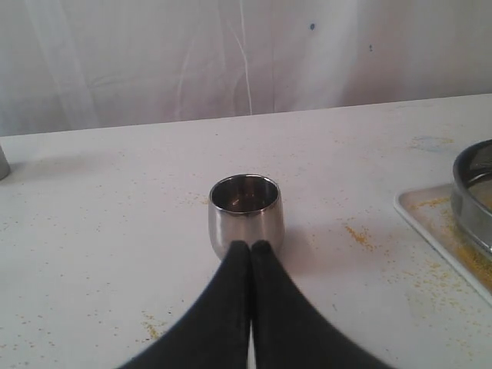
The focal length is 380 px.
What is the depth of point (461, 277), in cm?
34.6
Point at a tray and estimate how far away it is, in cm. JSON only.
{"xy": [424, 207], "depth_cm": 43.9}
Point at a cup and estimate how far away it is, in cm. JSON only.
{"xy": [244, 201], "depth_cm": 38.6}
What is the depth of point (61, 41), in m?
0.709
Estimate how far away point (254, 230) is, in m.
0.334
